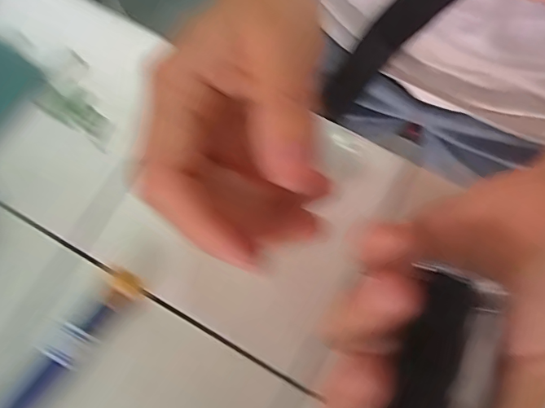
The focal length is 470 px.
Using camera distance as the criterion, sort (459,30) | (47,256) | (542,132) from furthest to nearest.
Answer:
(542,132) → (459,30) → (47,256)

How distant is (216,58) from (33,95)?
12.5cm

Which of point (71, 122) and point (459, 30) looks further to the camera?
point (459, 30)

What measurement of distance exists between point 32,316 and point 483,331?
0.182 meters

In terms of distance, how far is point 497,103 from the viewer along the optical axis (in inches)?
13.21

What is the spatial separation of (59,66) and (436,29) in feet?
0.756

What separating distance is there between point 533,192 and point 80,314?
0.184 metres

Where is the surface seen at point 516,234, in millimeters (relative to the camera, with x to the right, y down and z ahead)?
(87, 11, 157)

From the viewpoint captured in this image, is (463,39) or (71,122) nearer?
(71,122)

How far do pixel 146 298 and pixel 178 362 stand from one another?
3.0 centimetres

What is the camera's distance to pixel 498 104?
33.5 centimetres

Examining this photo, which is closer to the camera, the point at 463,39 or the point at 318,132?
the point at 318,132

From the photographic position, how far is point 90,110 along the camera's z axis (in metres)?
0.234

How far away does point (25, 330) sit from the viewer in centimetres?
21.5

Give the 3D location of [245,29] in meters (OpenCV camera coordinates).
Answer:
(-0.009, -0.059, 0.156)

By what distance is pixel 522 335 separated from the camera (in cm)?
13.6

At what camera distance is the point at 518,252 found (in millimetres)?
152

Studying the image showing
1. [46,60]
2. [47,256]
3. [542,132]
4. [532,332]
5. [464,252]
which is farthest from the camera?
[542,132]

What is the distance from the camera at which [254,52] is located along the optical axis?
154 mm

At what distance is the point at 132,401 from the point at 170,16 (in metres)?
1.112

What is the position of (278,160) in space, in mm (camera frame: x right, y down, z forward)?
(2, -13, 142)

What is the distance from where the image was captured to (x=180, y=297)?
20.7cm

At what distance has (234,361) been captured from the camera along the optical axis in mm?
201
